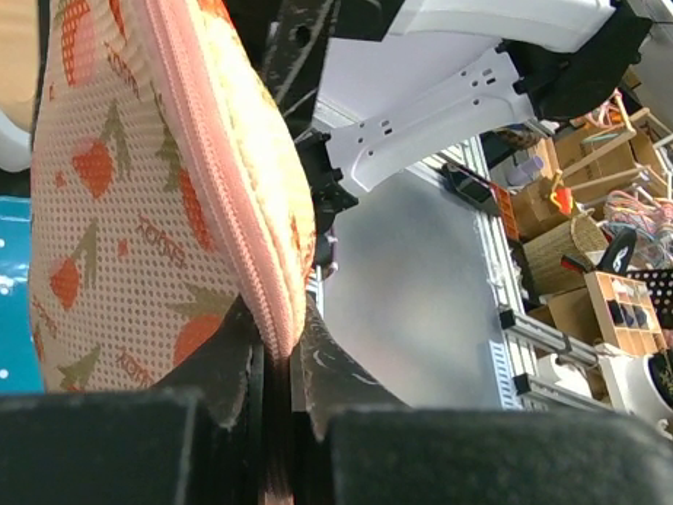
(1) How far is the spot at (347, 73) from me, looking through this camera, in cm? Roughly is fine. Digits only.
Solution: 90
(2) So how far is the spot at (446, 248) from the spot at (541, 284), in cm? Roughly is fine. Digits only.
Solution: 196
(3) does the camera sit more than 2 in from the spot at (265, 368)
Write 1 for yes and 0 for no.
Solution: 1
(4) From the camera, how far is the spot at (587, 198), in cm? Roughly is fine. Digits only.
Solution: 329
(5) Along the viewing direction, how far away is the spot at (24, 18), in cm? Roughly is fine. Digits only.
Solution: 50
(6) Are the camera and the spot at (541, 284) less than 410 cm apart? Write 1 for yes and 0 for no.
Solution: 1
